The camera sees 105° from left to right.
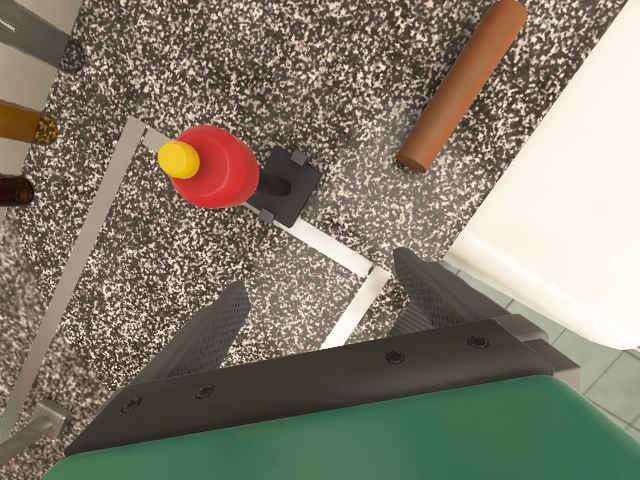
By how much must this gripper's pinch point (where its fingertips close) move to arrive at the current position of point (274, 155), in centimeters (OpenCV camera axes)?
(-7.5, -16.9, 22.6)

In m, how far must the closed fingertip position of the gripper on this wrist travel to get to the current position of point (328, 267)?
0.282

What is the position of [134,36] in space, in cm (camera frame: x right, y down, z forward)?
(-31.6, -34.7, 42.2)

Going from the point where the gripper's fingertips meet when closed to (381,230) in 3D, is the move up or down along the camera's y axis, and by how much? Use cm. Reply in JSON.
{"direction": "up", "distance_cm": 4.6}

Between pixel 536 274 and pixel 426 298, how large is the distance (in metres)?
0.538

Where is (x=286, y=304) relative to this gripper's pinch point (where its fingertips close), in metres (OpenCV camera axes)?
(-0.065, 0.096, 0.297)

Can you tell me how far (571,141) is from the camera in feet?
1.495

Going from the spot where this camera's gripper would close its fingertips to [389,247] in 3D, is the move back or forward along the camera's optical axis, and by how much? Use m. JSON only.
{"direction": "forward", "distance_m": 0.268}

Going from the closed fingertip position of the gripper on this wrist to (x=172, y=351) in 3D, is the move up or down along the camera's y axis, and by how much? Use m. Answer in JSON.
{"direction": "down", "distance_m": 0.019}

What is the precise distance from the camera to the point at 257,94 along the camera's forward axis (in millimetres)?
424

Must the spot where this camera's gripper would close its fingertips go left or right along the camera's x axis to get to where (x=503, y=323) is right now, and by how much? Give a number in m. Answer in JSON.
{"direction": "right", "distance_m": 0.059}

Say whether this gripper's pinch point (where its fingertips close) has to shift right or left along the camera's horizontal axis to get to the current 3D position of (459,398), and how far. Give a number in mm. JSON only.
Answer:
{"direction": "right", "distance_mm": 27}

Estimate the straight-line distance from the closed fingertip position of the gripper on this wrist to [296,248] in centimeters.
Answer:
28.2

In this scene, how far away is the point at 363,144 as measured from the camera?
42.6cm

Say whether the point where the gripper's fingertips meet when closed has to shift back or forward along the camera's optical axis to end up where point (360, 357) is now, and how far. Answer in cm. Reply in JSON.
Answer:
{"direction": "back", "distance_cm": 11.8}

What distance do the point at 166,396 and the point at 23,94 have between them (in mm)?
1086

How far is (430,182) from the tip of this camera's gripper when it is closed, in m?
0.338

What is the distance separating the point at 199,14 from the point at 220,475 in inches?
22.99

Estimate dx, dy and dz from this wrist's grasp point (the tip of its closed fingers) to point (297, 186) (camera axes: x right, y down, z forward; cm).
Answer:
(-3.8, -11.9, 23.1)

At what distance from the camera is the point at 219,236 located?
1.533 feet
